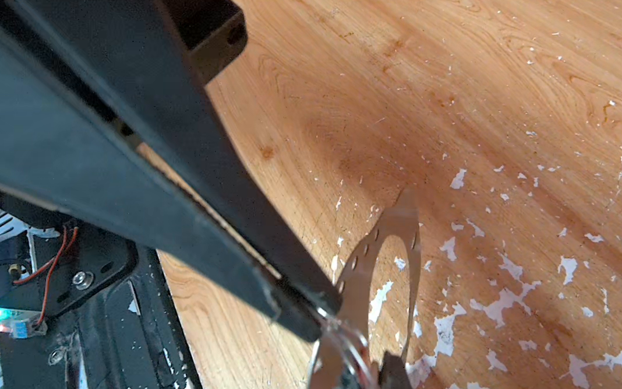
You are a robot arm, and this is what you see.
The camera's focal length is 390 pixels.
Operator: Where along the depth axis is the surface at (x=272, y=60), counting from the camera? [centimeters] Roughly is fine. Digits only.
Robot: 44
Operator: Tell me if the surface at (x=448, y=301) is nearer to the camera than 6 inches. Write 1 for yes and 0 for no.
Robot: 0
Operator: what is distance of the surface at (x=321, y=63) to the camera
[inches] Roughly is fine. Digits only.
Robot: 16
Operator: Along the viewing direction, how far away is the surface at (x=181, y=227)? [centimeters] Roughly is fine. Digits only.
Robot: 8
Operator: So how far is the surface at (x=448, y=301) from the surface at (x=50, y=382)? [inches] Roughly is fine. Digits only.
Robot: 11
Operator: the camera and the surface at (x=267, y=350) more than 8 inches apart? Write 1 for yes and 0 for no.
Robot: 1
